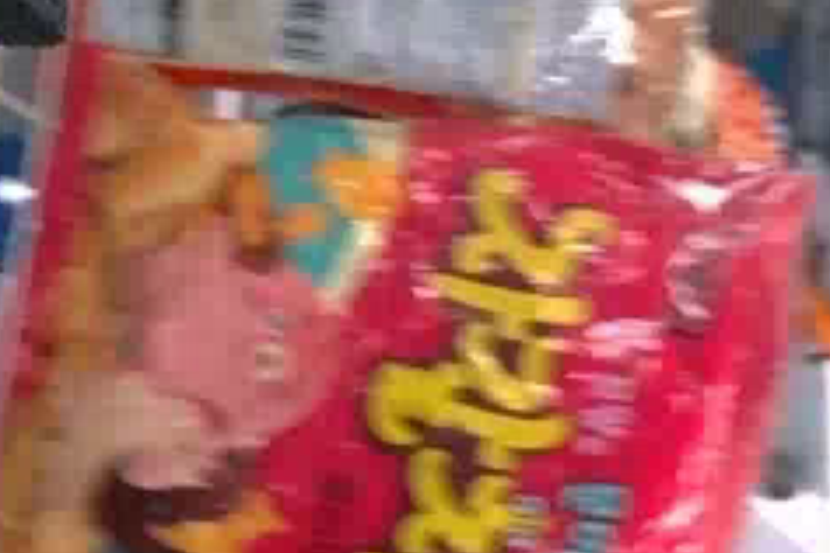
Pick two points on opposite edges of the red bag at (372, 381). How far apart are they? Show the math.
Physical span ≈ 22.8 cm
Edges: (25, 300), (754, 472)
Span in the image = √((754 - 25)² + (472 - 300)²) = 749 px
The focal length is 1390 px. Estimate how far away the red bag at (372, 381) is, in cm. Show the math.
Distance = focal length × physical span / span in the image = 1390 × 22.8 / 749 = 42.3 cm
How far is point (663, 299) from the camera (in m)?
0.404
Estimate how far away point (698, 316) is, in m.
0.403
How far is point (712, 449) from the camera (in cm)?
39.3
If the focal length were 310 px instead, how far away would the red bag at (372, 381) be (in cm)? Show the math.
Distance = focal length × physical span / span in the image = 310 × 22.8 / 749 = 9.4 cm
